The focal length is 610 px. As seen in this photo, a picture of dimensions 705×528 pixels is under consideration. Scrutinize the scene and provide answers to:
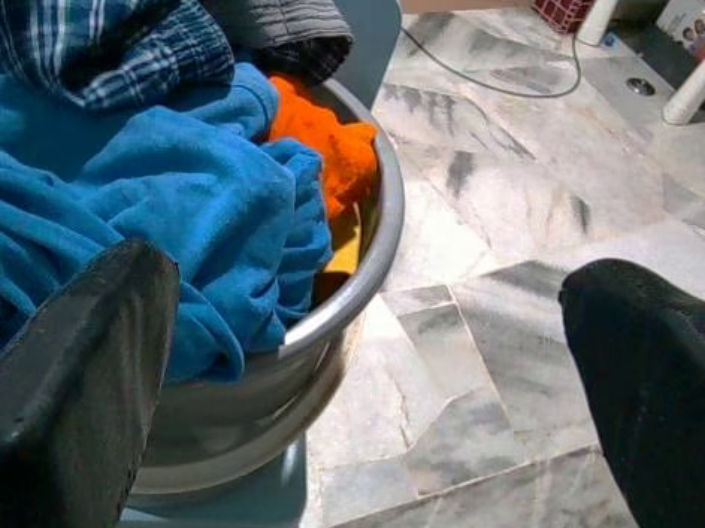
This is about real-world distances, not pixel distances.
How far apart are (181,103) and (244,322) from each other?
0.388 ft

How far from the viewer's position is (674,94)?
165.8 centimetres

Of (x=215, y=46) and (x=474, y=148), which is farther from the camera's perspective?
(x=474, y=148)

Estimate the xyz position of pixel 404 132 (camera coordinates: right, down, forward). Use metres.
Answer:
(0.118, -0.307, 1.416)

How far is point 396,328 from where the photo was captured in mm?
1064

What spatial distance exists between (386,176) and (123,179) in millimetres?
184

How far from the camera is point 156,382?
92 mm

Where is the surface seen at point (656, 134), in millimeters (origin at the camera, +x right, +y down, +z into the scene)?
(786, -335, 1599)

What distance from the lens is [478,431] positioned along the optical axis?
0.968 m

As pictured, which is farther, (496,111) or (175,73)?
(496,111)

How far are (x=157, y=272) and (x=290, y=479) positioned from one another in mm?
539

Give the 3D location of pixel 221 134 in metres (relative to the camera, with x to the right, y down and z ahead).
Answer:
(-0.060, -0.059, 0.274)

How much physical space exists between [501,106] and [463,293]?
2.103 feet

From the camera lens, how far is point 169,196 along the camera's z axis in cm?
26.1

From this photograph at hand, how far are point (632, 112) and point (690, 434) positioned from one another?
1.786m

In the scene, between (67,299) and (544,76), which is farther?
(544,76)

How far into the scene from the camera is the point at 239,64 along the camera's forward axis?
33.1cm

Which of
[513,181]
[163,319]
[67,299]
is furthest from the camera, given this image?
[513,181]

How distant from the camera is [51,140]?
10.69 inches

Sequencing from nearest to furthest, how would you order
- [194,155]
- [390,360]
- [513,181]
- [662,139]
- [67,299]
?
[67,299] → [194,155] → [390,360] → [513,181] → [662,139]

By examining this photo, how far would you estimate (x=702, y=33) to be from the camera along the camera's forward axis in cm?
164.4

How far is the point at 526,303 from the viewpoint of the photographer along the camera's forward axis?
45.32 inches

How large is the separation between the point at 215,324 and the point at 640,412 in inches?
7.79
